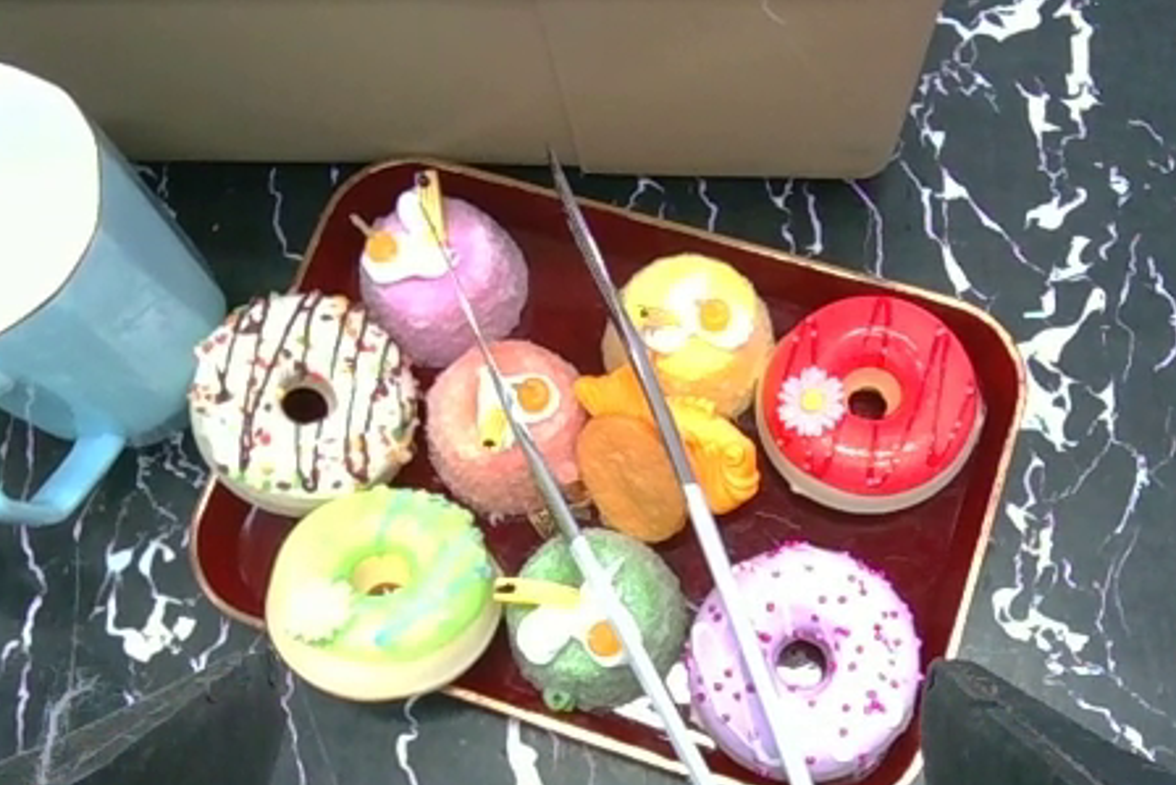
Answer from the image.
Q1. is the red donut @ [867, 392] thinner than 20 centimeters across
Reply YES or NO.
A1. YES

Q2. Width of the green donut @ [381, 613] please.
A2. 6.4 centimeters

Q3. From the tray @ [930, 536], how far is the red donut @ [867, 392]?
A3. 5.0 centimeters

Q4. Tell me the distance from the camera to the green donut @ [381, 613].
A4. 32.1 centimeters

